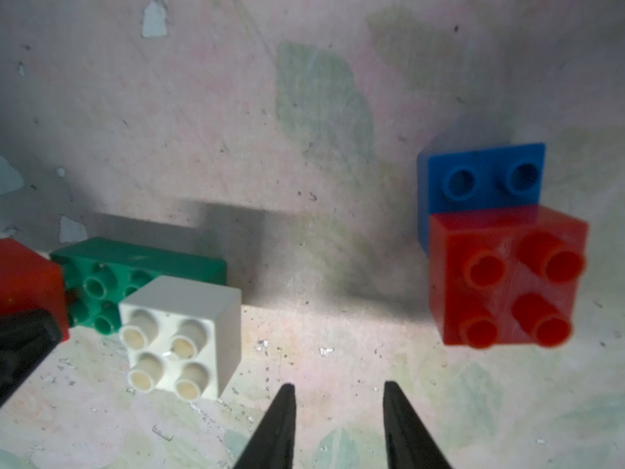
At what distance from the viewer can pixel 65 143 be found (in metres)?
0.119

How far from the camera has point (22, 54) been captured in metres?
0.112

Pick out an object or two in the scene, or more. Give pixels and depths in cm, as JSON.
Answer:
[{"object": "blue brick", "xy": [483, 178], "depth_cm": 7.3}]

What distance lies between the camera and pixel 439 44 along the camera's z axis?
8.3 cm

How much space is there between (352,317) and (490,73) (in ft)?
0.323

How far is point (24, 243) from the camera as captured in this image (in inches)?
5.49

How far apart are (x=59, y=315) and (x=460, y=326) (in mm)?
129

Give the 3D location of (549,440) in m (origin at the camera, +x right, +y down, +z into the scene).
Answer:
(0.115, 0.093, 0.117)

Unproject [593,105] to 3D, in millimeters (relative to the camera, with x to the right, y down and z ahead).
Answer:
(90, -39, 78)

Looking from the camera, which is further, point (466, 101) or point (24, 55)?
point (24, 55)

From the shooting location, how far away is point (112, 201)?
12.3cm

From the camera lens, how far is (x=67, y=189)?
126 mm

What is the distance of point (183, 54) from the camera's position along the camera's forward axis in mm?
99

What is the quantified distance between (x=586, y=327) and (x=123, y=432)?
254 mm

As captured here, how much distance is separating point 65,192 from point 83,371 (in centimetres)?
10.0

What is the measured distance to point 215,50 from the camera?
3.81 inches

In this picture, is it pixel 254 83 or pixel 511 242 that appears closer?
pixel 511 242
